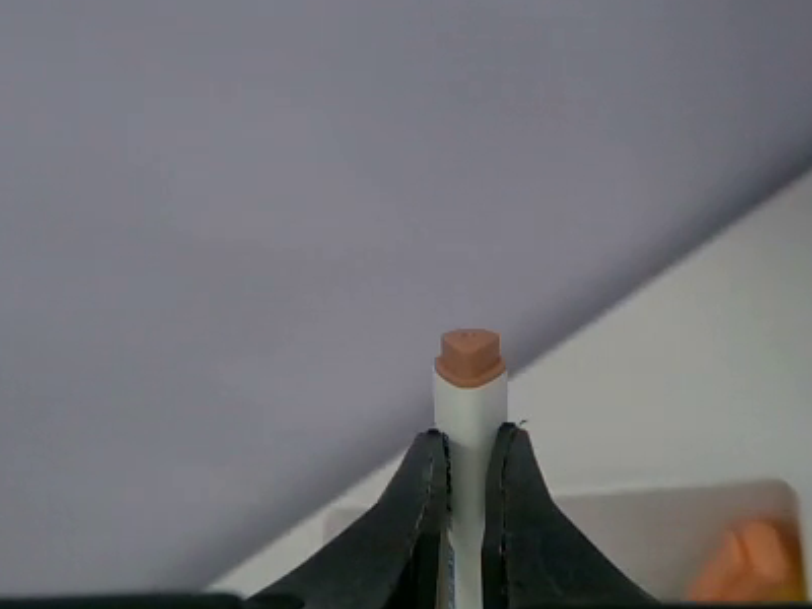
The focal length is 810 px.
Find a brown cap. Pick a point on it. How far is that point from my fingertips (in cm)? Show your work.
Where the fingertips would meet: at (477, 450), depth ≈ 14.9 cm
Brown cap: at (467, 362), depth ≈ 13.8 cm
Ahead = object depth − fingertip depth = 13.8 − 14.9 = -1.1 cm
Right of the fingertips ≈ -0.1 cm
Down from the fingertips ≈ -1.7 cm
Straight-line distance = √(ahead² + right² + down²) = √((-1.1)² + (-0.1)² + (-1.7)²) = 2.0 cm
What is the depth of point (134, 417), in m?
0.468
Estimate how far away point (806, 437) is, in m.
0.418
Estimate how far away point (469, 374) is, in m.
0.138
